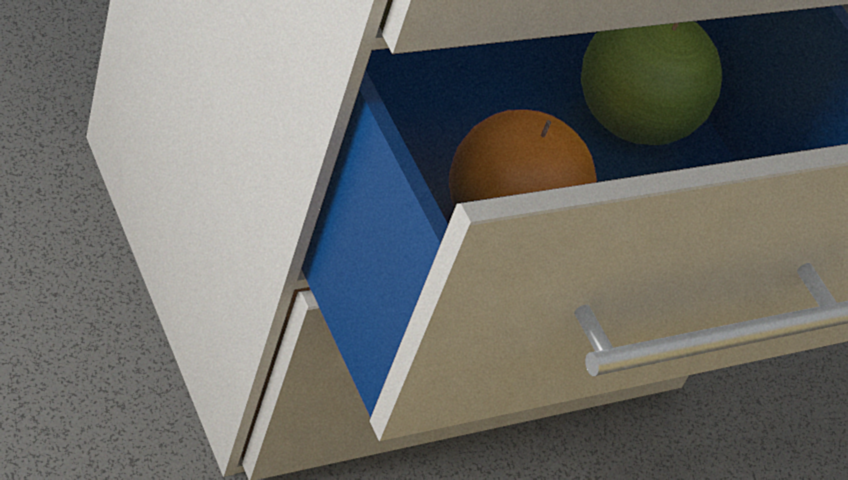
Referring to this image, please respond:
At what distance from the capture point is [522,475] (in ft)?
3.601

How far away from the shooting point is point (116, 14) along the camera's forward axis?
109.5cm

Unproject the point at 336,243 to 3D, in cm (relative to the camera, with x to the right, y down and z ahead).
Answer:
(-4.2, 0.2, 88.1)

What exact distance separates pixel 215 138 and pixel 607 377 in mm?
246

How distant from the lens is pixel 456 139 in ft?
3.325

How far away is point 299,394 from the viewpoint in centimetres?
98.2

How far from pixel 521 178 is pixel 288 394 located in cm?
17.8

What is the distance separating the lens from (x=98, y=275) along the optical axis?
1.115 meters

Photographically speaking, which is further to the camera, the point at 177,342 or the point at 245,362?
the point at 177,342

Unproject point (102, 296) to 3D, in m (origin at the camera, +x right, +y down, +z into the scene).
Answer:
(-0.195, 0.034, 1.105)

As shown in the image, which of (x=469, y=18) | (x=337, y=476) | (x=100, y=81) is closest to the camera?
(x=469, y=18)

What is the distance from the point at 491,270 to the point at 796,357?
493mm

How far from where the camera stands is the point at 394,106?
101.8cm

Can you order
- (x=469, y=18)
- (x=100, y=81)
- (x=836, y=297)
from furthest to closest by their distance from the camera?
1. (x=100, y=81)
2. (x=836, y=297)
3. (x=469, y=18)

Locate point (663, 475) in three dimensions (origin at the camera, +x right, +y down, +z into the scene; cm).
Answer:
(14.8, 14.6, 112.6)

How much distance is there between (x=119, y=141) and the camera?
3.693 feet

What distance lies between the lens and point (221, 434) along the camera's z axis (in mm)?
1034

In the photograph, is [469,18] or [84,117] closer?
[469,18]

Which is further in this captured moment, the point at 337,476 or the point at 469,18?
the point at 337,476

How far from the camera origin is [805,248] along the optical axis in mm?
887

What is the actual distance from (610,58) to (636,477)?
27.2 cm

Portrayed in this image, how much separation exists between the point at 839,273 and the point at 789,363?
303 mm

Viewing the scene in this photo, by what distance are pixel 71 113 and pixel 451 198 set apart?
35.5 centimetres
